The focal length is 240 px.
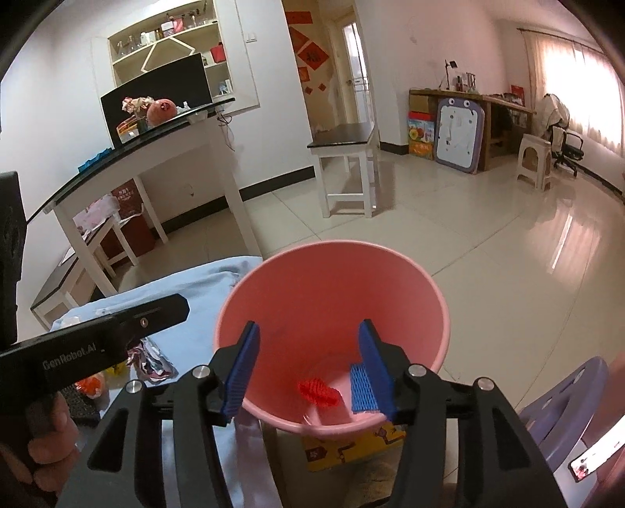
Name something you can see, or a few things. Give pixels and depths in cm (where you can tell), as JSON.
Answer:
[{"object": "purple plastic stool", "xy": [566, 406]}, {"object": "blue foam net", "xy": [361, 391]}, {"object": "red net", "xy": [319, 393]}, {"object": "pink bin", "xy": [332, 289], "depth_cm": 31.3}, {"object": "yellow box", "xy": [352, 446], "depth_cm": 28.5}]

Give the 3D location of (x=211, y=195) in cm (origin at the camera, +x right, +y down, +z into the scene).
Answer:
(-79.5, -55.5, 174.3)

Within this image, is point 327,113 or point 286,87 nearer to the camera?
point 286,87

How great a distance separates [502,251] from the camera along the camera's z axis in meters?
0.909

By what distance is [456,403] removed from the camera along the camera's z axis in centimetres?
5.9

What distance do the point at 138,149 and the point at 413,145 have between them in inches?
96.96

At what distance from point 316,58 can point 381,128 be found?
54.13 inches

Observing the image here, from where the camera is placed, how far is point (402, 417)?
0.199 ft

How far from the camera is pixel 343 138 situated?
3.870 ft

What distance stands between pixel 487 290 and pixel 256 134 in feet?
5.996

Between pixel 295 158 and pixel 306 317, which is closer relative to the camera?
pixel 306 317

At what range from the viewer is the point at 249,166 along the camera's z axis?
1.764 metres

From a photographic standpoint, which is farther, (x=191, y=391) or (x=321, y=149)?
(x=321, y=149)

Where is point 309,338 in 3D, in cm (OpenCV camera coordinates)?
(-0.1, 10.9, 34.5)

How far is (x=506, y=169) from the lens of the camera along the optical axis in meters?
1.692

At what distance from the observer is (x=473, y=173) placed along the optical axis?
165.7 centimetres

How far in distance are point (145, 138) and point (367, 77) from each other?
2.563 meters

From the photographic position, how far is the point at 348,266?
294mm
